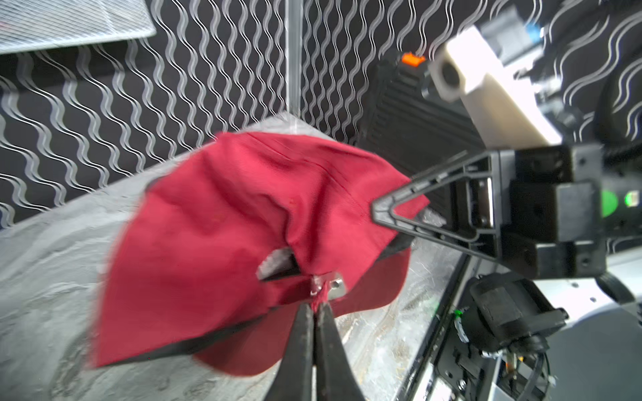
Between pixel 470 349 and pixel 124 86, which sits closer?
pixel 470 349

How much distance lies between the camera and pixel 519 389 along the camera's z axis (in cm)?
31.7

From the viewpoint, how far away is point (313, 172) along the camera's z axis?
0.165m

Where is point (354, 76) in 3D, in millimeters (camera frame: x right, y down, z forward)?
(113, -312, 663)

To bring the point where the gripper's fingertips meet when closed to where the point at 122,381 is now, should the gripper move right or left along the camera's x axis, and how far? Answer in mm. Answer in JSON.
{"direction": "left", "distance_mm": 266}

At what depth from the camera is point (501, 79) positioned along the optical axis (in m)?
0.144

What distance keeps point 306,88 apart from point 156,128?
49.5 cm

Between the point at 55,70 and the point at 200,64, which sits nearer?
the point at 55,70

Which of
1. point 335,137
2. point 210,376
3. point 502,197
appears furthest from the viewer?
point 335,137

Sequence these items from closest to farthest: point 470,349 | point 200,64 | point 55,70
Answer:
point 470,349 → point 55,70 → point 200,64

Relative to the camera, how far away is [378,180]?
0.165 metres

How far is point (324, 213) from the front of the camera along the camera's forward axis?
0.163 metres

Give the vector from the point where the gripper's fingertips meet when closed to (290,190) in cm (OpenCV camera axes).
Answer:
(-1.9, -5.0, 6.7)

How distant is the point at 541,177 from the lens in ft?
0.426

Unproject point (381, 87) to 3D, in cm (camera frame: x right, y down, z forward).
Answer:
(15.3, -22.4, 52.7)

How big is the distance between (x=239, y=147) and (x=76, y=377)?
0.413 metres

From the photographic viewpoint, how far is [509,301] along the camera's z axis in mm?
295

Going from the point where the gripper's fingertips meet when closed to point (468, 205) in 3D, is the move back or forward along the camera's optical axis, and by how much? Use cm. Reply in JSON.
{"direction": "forward", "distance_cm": 5.5}

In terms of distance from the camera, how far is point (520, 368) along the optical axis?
1.041ft

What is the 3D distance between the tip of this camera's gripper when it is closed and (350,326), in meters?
0.336

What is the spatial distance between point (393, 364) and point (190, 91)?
28.45 inches

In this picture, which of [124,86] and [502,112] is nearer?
[502,112]

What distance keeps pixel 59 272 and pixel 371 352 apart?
554 mm

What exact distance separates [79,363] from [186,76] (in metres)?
0.566

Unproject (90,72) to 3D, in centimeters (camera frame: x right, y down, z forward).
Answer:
(-44.0, -21.3, 43.7)

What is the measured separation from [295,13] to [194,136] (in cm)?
47.1

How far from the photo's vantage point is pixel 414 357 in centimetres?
36.0
